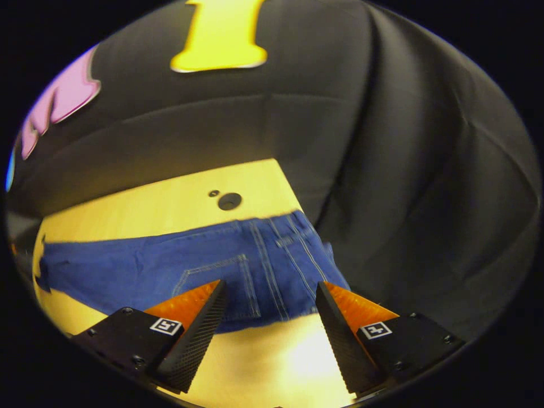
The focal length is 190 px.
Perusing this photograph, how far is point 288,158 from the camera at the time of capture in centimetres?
47.7

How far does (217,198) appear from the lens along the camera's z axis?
0.361m

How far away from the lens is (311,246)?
266mm

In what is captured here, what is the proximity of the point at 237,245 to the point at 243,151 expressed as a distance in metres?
0.270

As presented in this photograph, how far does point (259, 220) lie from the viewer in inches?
11.83

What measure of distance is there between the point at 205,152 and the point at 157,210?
185 millimetres

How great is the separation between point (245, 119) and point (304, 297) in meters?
0.385

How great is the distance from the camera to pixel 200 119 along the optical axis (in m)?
0.312

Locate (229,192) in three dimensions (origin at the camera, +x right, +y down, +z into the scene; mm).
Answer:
(-91, -27, 375)

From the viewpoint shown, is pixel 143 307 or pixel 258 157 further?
pixel 258 157

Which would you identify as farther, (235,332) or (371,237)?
(371,237)

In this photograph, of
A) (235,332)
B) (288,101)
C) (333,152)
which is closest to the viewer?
(235,332)

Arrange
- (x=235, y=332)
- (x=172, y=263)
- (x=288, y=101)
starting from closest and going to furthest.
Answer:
1. (x=235, y=332)
2. (x=172, y=263)
3. (x=288, y=101)

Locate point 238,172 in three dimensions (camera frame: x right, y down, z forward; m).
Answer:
(-0.082, -0.087, 0.430)

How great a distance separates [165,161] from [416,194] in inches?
25.12

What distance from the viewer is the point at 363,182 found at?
0.463 metres

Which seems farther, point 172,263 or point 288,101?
point 288,101

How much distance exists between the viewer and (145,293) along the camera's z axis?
0.196 m

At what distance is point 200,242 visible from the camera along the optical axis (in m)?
0.264

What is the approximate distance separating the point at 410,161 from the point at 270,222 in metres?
0.387

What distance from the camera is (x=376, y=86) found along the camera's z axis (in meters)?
0.288

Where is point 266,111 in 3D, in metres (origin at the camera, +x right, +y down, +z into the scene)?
(-0.011, -0.226, 0.343)

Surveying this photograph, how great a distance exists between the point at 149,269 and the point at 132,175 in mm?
283
